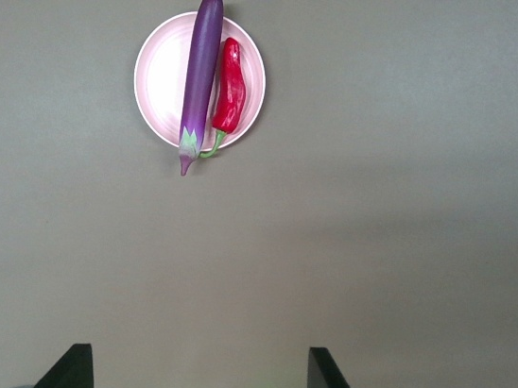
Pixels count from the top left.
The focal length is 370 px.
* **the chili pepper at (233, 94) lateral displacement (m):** right 0.022
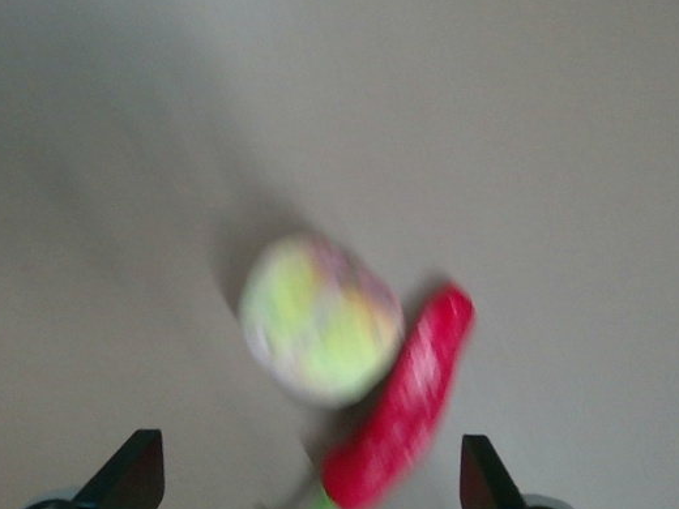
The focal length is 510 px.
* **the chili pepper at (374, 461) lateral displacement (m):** right 0.025
